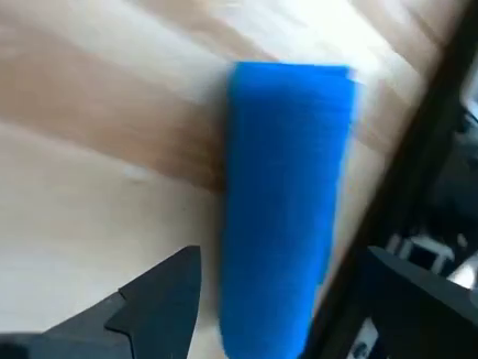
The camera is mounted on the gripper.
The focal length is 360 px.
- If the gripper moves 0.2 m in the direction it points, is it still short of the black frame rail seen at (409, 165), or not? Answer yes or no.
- no
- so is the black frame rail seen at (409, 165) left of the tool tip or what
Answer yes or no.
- no
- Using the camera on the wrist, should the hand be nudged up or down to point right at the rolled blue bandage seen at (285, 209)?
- Up from the camera's view.
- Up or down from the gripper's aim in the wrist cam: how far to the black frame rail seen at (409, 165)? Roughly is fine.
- It's 0.01 m up.
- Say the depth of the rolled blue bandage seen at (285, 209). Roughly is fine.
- I'd say 0.11 m.
